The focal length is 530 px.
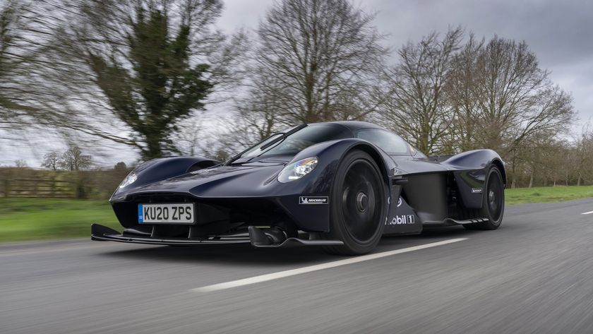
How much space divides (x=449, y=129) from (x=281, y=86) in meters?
10.5

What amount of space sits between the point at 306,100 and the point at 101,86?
736 centimetres

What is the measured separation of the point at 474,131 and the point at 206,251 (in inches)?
814

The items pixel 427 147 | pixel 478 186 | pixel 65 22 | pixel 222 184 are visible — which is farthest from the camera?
pixel 427 147

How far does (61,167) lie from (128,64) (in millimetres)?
2732

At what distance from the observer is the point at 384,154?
4562 mm

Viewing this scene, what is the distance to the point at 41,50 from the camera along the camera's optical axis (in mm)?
8008

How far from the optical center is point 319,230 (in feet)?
11.6

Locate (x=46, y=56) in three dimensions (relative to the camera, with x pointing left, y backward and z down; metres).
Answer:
(3.79, -8.02, -1.67)

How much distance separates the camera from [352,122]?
492cm

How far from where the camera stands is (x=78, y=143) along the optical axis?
343 inches

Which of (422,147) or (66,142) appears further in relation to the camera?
(422,147)

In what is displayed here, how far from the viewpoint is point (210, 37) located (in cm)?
1347

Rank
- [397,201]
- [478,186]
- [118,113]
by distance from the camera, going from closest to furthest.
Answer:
[397,201] < [478,186] < [118,113]

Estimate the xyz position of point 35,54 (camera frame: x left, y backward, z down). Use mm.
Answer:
(3943, -7992, -1697)

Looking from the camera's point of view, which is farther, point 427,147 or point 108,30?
point 427,147

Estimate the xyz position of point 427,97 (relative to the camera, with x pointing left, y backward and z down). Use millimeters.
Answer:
(-5781, -23344, -3054)

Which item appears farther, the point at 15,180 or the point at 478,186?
the point at 15,180

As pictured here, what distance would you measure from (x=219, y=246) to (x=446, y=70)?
21.4 m

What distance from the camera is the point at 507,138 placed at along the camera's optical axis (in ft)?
83.4

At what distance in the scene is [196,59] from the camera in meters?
13.2

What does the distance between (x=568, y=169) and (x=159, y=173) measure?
141ft

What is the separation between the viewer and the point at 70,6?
27.1 ft
